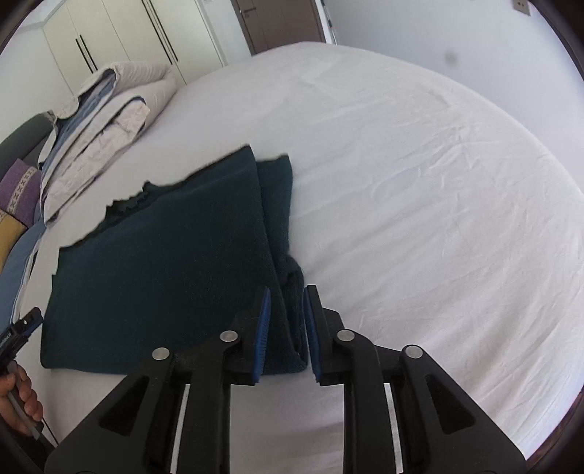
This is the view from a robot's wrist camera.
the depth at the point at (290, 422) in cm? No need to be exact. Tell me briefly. 11cm, roughly.
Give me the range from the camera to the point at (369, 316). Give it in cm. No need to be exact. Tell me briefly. It's roughly 14cm from the lens.
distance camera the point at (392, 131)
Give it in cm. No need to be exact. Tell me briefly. It's roughly 24cm from the lens.
